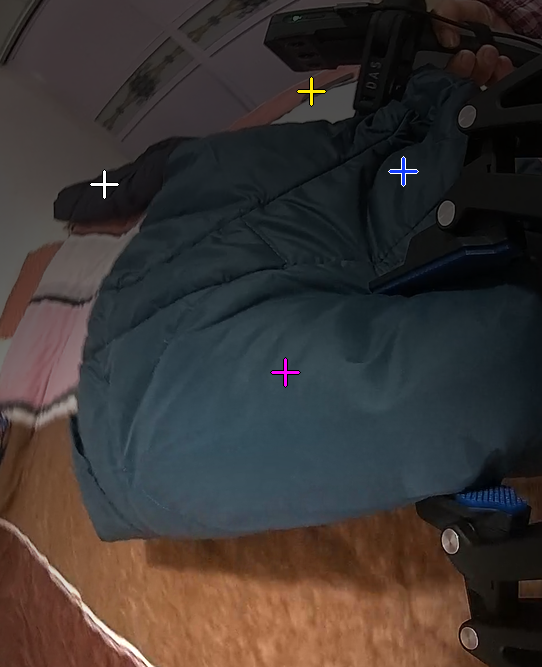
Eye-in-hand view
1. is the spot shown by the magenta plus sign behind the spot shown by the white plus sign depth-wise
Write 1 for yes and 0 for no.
0
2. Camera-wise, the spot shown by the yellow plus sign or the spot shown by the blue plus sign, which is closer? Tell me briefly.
The spot shown by the blue plus sign is closest.
